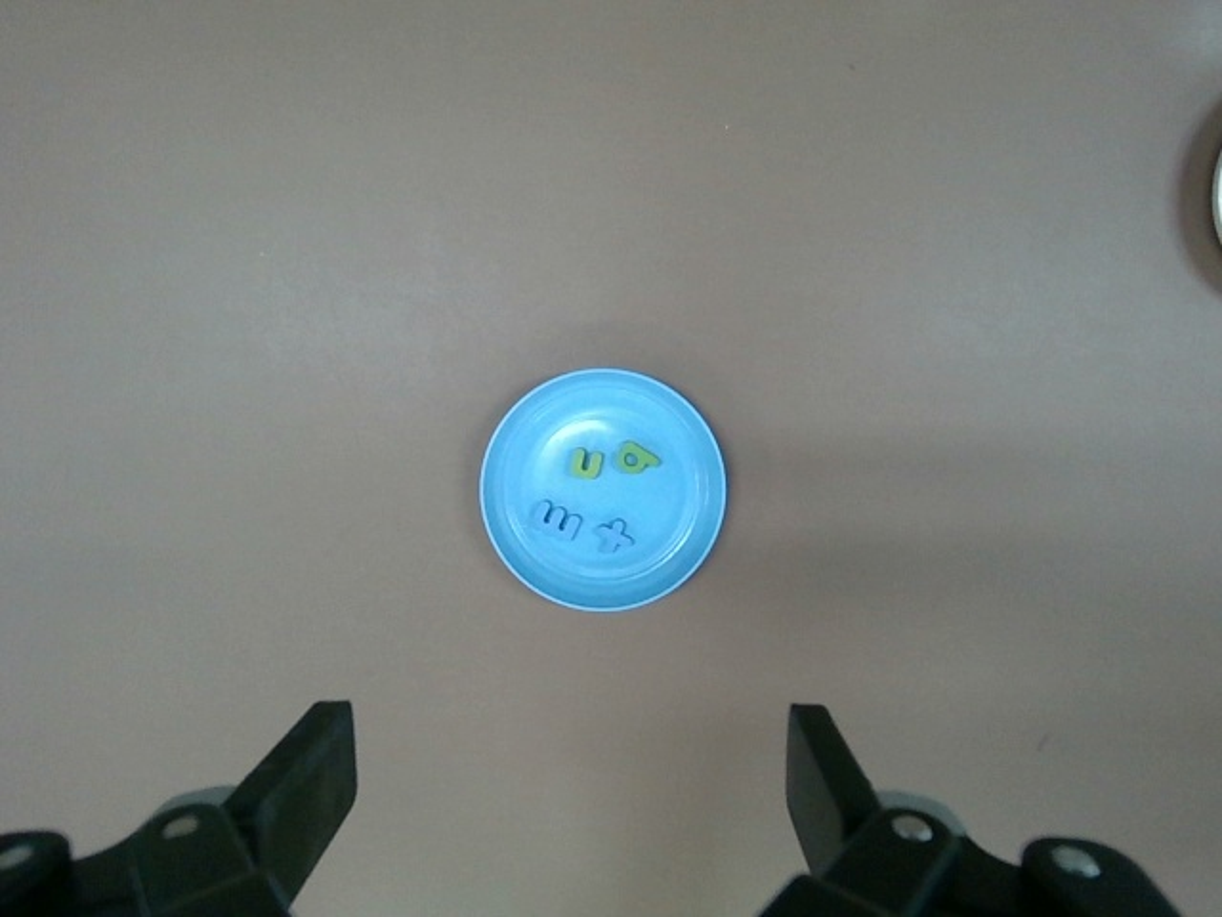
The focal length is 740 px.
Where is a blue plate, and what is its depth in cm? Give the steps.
Pixel: (604, 469)
Opposite edges: (482, 490), (726, 490)
Apparent size = 726 - 482 = 244 px
Actual size ~ 20.0 cm
Distance from the camera = focal length * actual size / apparent size = 740 * 20.0 / 244 = 60.7 cm
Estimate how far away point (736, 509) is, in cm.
63.2
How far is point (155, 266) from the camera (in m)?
0.60
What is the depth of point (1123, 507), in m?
0.64
